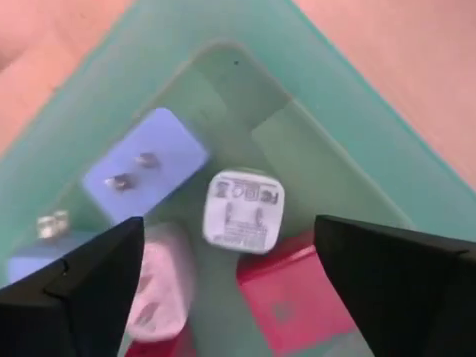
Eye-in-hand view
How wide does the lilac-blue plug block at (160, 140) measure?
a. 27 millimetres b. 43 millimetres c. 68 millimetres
a. 27 millimetres

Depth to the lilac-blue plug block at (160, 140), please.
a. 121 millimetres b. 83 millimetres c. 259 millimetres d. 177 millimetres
a. 121 millimetres

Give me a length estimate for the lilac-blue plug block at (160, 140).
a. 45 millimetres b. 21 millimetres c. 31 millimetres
a. 45 millimetres

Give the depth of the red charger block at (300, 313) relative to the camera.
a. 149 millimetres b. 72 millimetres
a. 149 millimetres

